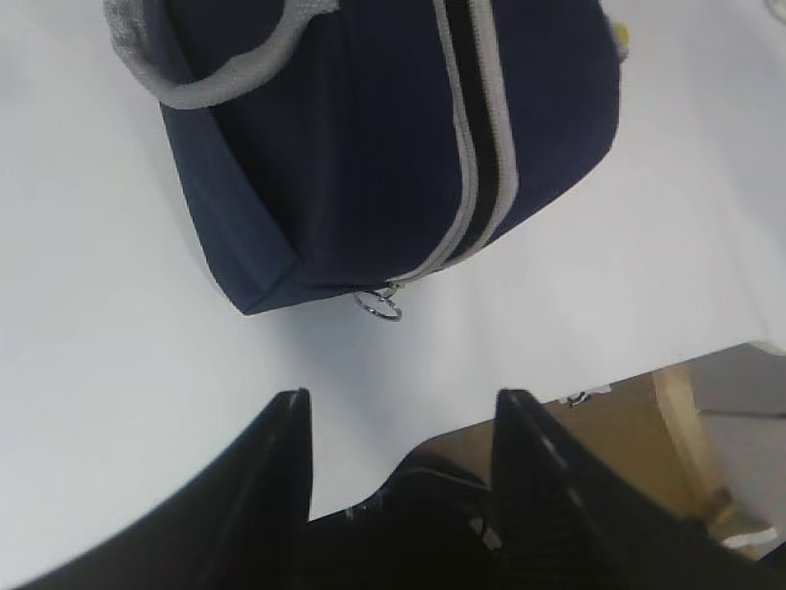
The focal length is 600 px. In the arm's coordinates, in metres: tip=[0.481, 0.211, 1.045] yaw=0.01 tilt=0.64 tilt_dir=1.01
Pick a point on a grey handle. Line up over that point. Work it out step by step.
Grey handle: at (252, 68)
Where the gripper would land: (234, 397)
Gap right in the image ≈ -0.022 m (measured in the arm's xy plane; from this camera angle, the point appears right of the landing spot)
Gap up in the image ≈ 0.118 m
Image right, in the arm's axes = (cos(yaw), sin(yaw)) = (cos(0.01), sin(0.01)) = (1.000, 0.010)
Image up, in the arm's axes = (-sin(yaw), cos(yaw)) = (-0.010, 1.000)
Move = gap right × image right + gap up × image up = -0.022 × (1.000, 0.010) + 0.118 × (-0.010, 1.000) = (-0.023, 0.118) m
New position = tip + move = (0.481, 0.211) + (-0.023, 0.118) = (0.458, 0.329) m
Distance to move = √((-0.023)² + 0.118²) = 0.120 m
Lined up before the move (within 0.02 m)? 0.120 ≥ 0.02, so no
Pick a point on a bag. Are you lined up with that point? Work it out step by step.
Bag: at (361, 141)
Where the gripper would land: (234, 397)
Gap right in the image ≈ 0.014 m
Gap up in the image ≈ 0.094 m
Image right, in the arm's axes = (cos(yaw), sin(yaw)) = (cos(0.01), sin(0.01)) = (1.000, 0.010)
Image up, in the arm's axes = (-sin(yaw), cos(yaw)) = (-0.010, 1.000)
Move = gap right × image right + gap up × image up = 0.014 × (1.000, 0.010) + 0.094 × (-0.010, 1.000) = (0.013, 0.094) m
New position = tip + move = (0.481, 0.211) + (0.013, 0.094) = (0.494, 0.305) m
Distance to move = √(0.013² + 0.094²) = 0.095 m
Lined up (within 0.02 m)? 0.095 ≥ 0.02, so no
